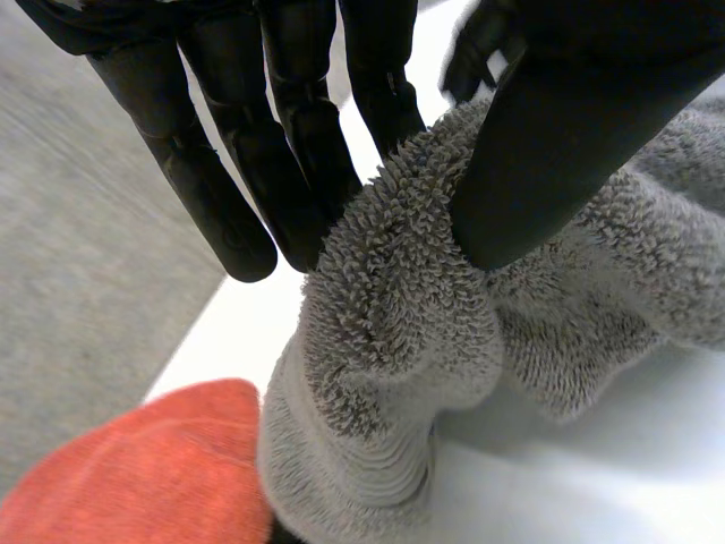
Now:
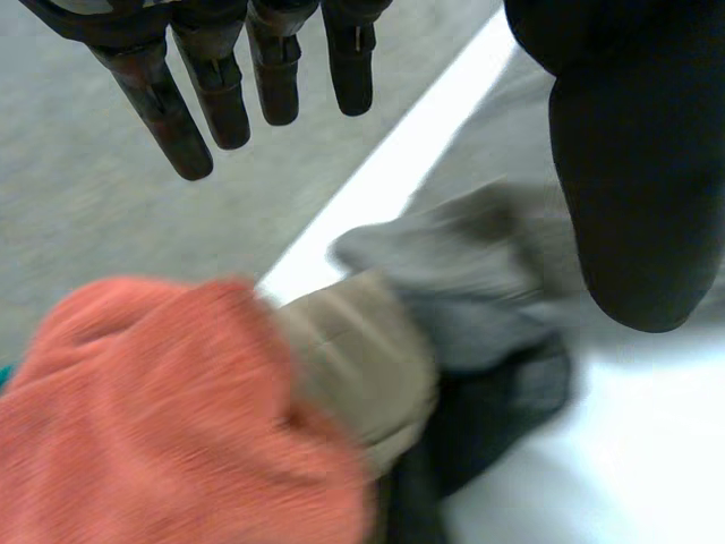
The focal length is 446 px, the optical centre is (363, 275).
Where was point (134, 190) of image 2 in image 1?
out of view
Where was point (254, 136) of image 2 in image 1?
[101, 291]
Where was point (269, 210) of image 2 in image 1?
[127, 354]
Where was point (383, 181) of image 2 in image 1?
[232, 315]
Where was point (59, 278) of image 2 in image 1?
out of view
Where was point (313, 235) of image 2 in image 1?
[174, 370]
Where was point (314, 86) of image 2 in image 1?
[157, 233]
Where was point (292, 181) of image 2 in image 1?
[148, 322]
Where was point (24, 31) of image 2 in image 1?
out of view
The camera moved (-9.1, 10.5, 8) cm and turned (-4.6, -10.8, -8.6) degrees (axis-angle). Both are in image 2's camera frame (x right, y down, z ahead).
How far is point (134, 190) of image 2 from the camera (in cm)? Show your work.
Match in image 1: out of view, so can't triangulate
Estimated depth ~ 51.2 cm
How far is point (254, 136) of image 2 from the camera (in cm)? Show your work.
Match in image 1: (101, 291)
Lens distortion: small
Corrected for the turn = (101, 291) rotated by (4.6, 10.8, 8.6) degrees = (206, 225)
Shift in y = 225 - 136 = 89 px
Pixels from centre = 225 - 275 = -50 px
Depth = (focal length * move down - pixels from centre * move ahead) / shift = (446 * 10.5 - (-50) * 8) / 89 = (4683 - (-400)) / 89 = 5083 / 89 = 57.1 cm
